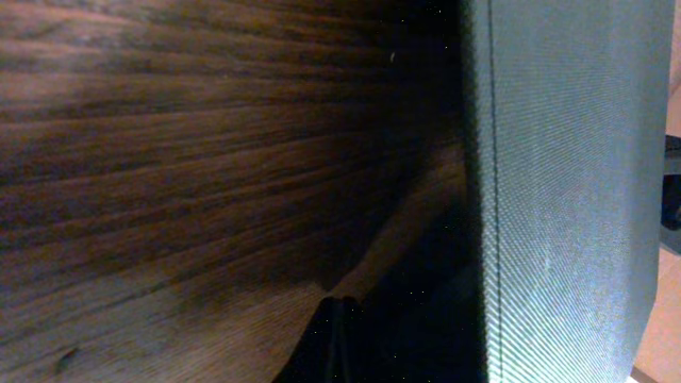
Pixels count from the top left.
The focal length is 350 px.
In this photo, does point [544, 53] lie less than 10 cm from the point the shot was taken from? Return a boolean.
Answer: True
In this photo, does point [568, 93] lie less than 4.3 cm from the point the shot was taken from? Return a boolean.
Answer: False
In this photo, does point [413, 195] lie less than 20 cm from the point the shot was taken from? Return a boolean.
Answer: True
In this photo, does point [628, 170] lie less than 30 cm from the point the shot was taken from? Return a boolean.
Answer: True
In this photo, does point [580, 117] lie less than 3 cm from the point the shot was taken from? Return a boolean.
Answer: False
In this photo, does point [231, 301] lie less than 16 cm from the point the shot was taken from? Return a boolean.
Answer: True
